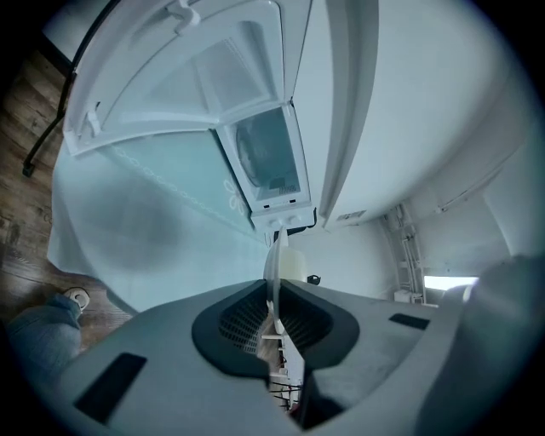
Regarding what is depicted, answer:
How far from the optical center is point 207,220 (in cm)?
28.5

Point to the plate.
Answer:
(275, 264)

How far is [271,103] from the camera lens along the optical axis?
0.847 ft

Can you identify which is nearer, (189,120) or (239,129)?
(189,120)

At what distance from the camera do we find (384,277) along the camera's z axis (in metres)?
2.117

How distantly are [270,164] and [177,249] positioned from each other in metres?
0.567

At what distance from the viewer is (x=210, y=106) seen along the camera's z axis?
0.196 meters

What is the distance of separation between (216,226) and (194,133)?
25.1 cm

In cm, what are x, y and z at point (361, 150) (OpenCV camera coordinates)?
(65.6, -49.2, 76.5)

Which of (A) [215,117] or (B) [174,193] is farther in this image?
(A) [215,117]

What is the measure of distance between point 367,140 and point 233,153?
896 millimetres

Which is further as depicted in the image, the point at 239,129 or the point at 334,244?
the point at 334,244

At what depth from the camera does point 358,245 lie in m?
2.545

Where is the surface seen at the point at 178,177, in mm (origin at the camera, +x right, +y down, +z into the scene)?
(-184, -79, 216)

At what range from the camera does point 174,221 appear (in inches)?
7.80

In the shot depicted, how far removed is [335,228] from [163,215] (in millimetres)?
3127

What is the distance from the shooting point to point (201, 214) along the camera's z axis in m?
0.269

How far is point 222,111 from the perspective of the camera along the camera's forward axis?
0.242 metres
